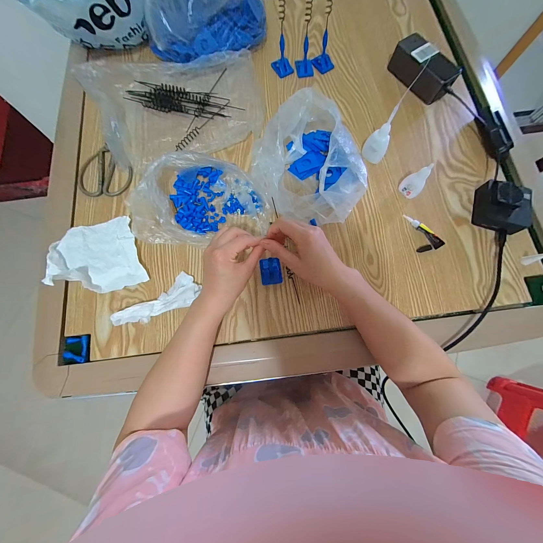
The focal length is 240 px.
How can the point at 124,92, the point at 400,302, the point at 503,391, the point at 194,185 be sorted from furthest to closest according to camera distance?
the point at 503,391 > the point at 124,92 > the point at 194,185 > the point at 400,302

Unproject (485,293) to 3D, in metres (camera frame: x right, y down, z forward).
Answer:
(0.354, 0.036, 0.397)

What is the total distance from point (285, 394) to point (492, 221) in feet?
1.605

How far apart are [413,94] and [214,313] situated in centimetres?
59.2

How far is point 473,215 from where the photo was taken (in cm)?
43.7

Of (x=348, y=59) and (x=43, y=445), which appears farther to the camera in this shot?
(x=43, y=445)

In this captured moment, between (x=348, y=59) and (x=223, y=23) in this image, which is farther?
(x=348, y=59)

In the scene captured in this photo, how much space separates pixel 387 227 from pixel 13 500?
2046 millimetres

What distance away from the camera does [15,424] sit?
1.190 meters

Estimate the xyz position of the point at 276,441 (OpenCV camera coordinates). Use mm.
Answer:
(7, 221, 312)

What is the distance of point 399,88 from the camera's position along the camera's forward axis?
507mm

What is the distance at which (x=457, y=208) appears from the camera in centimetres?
43.9

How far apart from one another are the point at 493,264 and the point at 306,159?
1.223 ft

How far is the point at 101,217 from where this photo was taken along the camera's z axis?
440 millimetres

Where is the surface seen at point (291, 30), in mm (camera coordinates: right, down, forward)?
(45, -548, 547)

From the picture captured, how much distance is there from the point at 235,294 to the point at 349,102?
466 millimetres

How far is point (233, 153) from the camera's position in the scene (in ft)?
1.544

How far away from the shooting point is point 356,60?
52.9 centimetres

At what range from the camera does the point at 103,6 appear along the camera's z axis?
44.6cm

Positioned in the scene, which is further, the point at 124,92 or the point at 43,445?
the point at 43,445

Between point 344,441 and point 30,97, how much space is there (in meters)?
1.441

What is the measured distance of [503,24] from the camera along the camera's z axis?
2.828 feet

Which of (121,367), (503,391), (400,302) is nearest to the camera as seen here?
(400,302)
